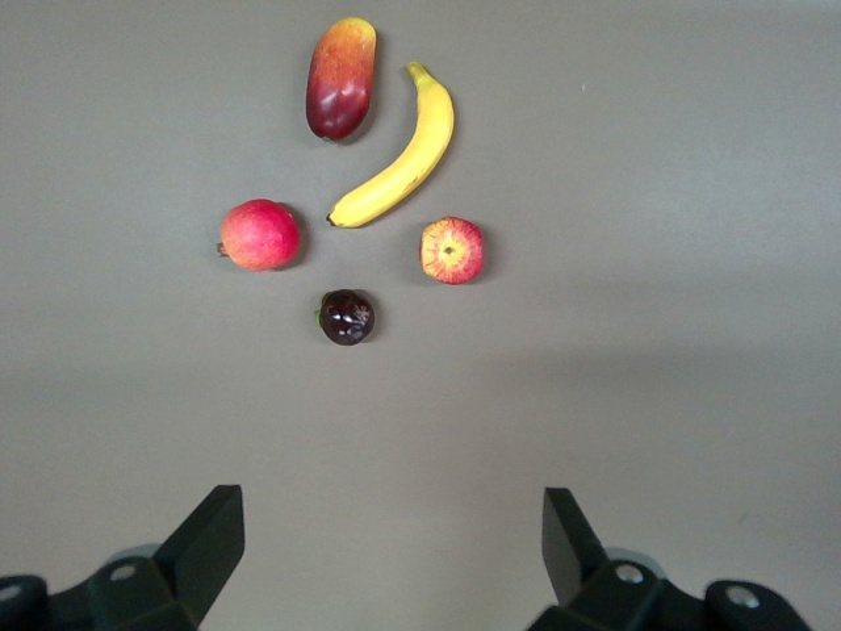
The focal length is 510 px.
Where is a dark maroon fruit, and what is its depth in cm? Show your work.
Position in the image: (346, 316)
Edge pixels: (324, 295), (365, 336)
Apparent size = sqrt((365 - 324)^2 + (336 - 295)^2) = 58 px
Actual size: about 6.2 cm
Distance from the camera = focal length * actual size / apparent size = 510 * 6.2 / 58 = 54.5 cm
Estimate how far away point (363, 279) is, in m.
0.582
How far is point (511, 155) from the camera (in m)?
0.552
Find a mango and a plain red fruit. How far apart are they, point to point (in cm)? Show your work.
Mango: at (339, 82), depth: about 50.0 cm
Plain red fruit: at (260, 235), depth: about 51.4 cm
Gap in the image plane: about 17.1 cm
Depth gap = 51.4 - 50.0 = 1.4 cm
Total distance = sqrt(gap in the image plane^2 + depth gap^2) = sqrt(17.1^2 + 1.4^2) = 17.2 cm
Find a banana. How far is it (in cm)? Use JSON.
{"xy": [377, 196], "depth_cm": 53.2}
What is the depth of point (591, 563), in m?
0.114
